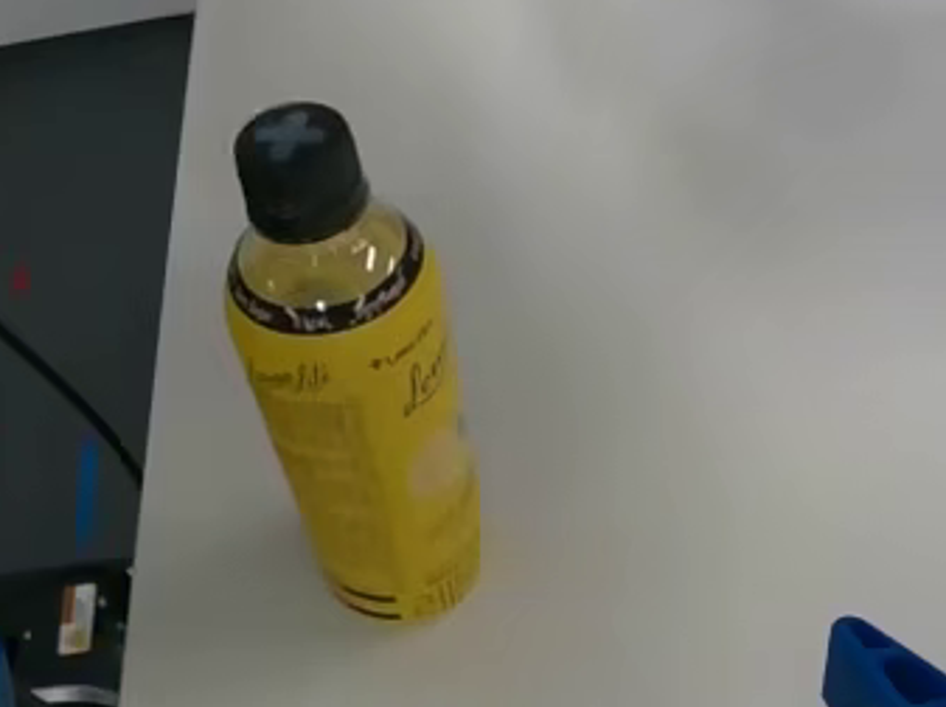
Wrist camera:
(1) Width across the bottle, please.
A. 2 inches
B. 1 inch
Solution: A
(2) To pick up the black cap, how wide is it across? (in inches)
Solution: 1 inch
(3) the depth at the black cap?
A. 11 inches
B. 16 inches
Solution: A
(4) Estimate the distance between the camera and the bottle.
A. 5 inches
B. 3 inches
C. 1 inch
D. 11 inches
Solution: D
